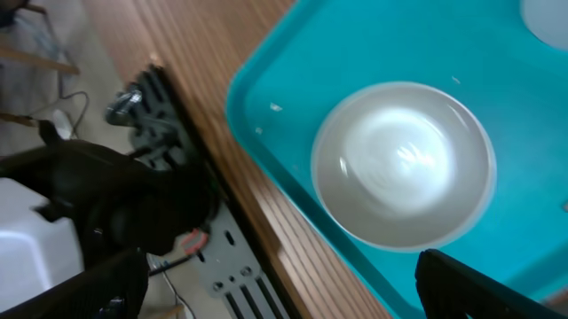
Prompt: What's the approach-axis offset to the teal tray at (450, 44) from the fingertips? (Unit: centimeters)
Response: 17.7cm

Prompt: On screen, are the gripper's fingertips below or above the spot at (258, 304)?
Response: above

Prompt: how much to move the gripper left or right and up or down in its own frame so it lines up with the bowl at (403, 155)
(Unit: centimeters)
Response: 10.3cm right, then 2.8cm down

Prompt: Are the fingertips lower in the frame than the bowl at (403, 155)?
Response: yes

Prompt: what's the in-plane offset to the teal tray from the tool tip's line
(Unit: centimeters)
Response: 13.5cm right, then 5.9cm up

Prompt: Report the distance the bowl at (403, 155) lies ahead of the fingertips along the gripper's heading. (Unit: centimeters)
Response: 15.2cm

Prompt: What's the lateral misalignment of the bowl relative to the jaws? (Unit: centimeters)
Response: 10.3cm right

